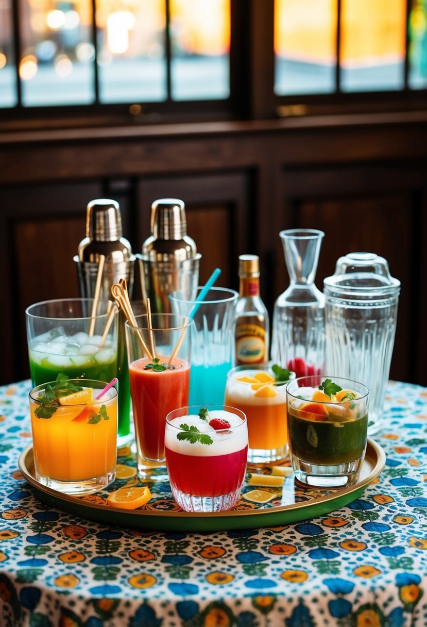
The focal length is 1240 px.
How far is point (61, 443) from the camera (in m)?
1.33
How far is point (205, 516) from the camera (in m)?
1.26
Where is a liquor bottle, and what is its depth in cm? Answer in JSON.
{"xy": [251, 315], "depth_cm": 156.1}
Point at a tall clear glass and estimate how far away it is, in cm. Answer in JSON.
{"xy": [362, 324], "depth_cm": 152.8}
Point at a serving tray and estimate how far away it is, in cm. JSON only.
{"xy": [236, 518], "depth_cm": 126.6}
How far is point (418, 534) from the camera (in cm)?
127.3
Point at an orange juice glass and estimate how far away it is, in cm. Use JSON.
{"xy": [75, 440], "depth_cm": 133.1}
